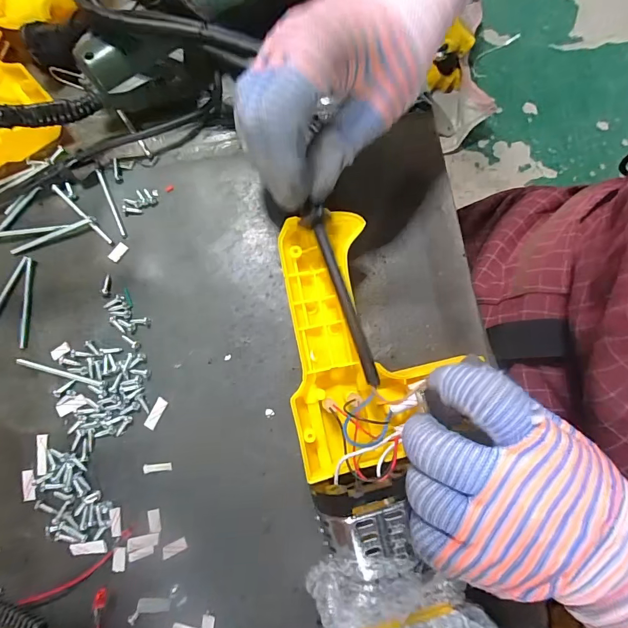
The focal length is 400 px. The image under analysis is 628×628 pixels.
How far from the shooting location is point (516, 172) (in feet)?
3.740

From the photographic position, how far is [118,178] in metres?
0.291

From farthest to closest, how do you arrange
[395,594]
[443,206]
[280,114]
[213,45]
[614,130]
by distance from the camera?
1. [614,130]
2. [443,206]
3. [213,45]
4. [395,594]
5. [280,114]

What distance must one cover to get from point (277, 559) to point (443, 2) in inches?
12.63

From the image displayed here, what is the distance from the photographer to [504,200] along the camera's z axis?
441 millimetres

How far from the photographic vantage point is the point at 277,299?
0.276 m

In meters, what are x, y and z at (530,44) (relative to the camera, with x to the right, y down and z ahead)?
(0.642, -0.796, 1.175)

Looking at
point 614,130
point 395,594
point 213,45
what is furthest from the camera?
point 614,130

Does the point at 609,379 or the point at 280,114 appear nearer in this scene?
the point at 280,114

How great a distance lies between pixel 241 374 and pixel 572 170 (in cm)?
124.6

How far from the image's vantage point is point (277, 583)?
242 mm

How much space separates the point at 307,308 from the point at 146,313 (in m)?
0.115

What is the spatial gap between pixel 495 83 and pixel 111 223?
1.265 m

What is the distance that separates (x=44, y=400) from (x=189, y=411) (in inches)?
3.77

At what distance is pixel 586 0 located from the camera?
3.786 ft

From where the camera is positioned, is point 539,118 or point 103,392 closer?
point 103,392

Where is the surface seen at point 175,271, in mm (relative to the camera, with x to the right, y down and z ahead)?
(-98, -30, 280)

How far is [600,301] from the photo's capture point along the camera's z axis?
0.241 metres

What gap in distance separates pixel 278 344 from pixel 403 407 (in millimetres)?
91

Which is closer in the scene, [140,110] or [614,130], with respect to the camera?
[140,110]

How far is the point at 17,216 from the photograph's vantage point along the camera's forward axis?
0.287 metres

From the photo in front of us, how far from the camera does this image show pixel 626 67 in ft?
3.924

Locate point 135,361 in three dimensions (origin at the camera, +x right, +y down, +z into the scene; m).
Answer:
(-0.119, 0.032, 0.264)
